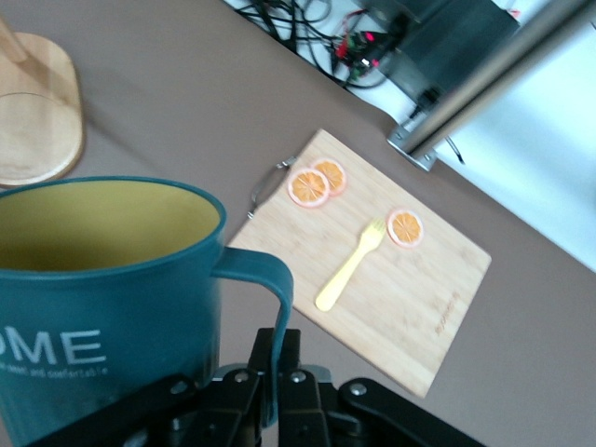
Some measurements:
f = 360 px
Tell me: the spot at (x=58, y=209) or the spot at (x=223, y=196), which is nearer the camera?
spot at (x=58, y=209)
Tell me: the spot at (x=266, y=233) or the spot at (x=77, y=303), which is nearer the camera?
spot at (x=77, y=303)
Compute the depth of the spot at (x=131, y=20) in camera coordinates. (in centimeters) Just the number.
53.5
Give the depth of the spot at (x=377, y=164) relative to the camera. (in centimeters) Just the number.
56.4
